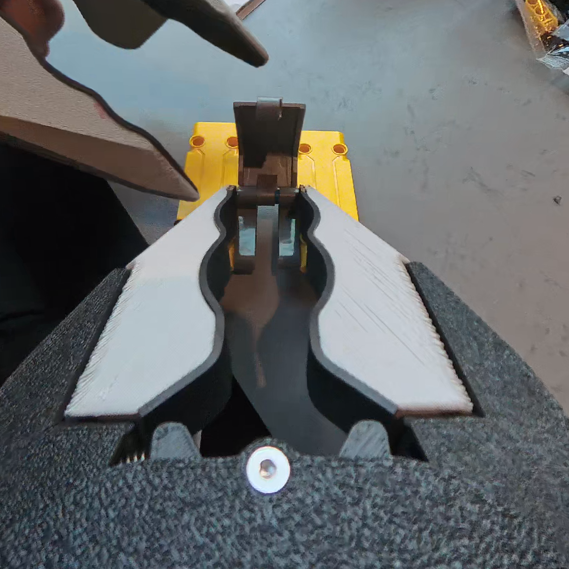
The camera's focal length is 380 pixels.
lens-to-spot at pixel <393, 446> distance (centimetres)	7
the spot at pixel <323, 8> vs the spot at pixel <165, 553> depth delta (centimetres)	16
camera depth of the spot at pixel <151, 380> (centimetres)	7
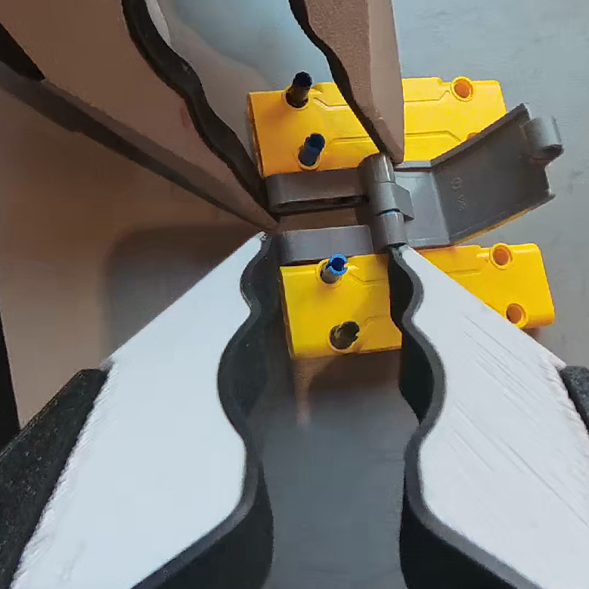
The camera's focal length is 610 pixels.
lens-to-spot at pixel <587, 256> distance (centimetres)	17
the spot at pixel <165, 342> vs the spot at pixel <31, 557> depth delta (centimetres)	3
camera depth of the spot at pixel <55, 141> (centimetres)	17
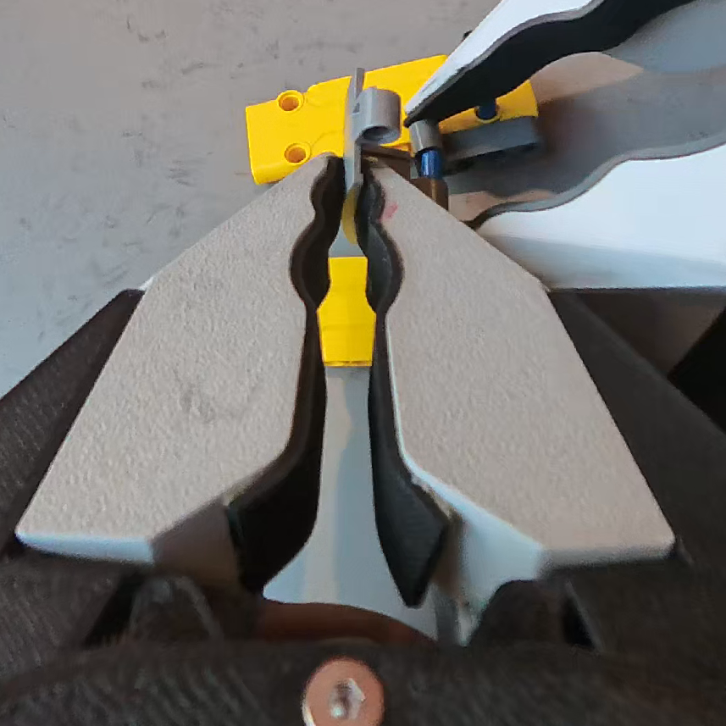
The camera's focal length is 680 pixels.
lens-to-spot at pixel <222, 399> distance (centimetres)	8
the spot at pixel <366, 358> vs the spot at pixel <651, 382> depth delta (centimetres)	7
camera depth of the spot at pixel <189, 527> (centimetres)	7
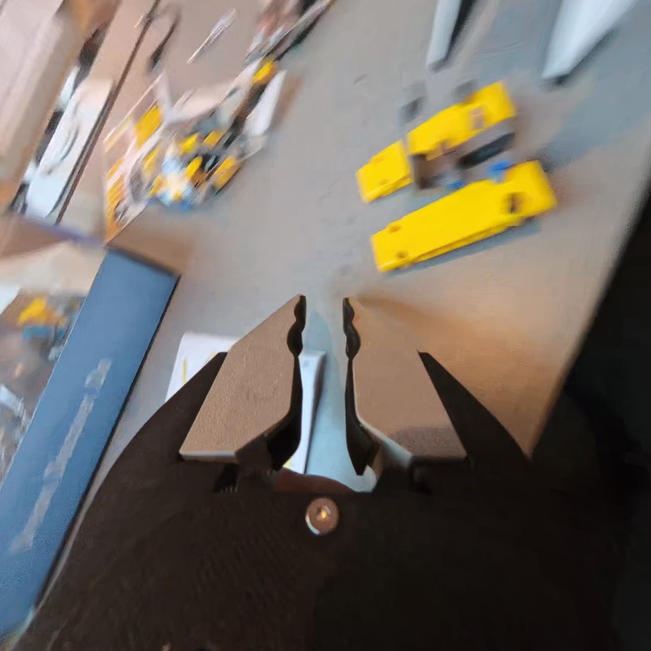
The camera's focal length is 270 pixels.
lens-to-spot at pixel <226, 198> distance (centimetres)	23
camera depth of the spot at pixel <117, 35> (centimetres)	45
